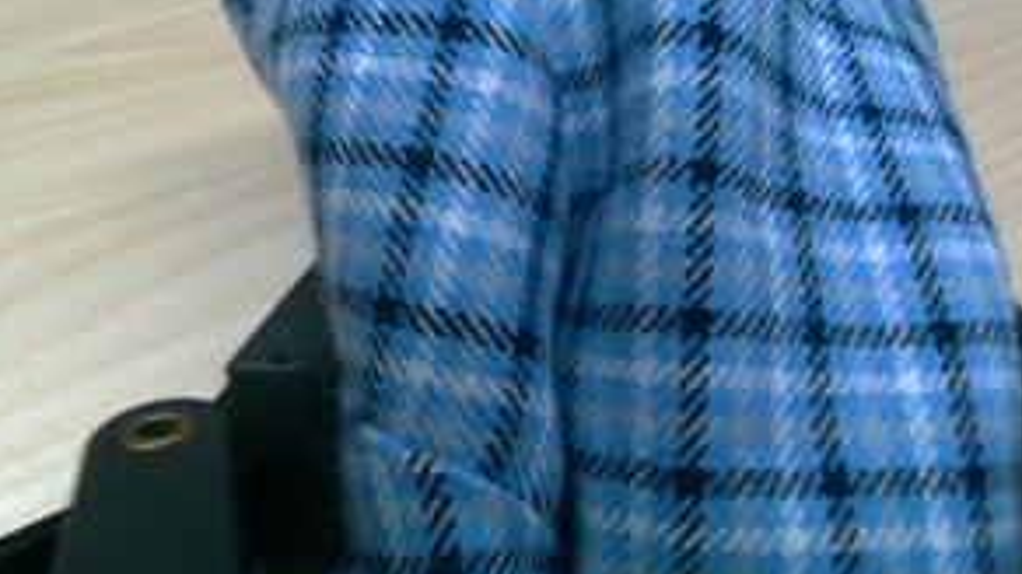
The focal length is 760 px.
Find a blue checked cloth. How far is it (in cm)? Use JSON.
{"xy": [680, 449], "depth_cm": 6.4}
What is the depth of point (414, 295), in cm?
6.5
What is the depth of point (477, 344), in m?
0.07
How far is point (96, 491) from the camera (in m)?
0.06
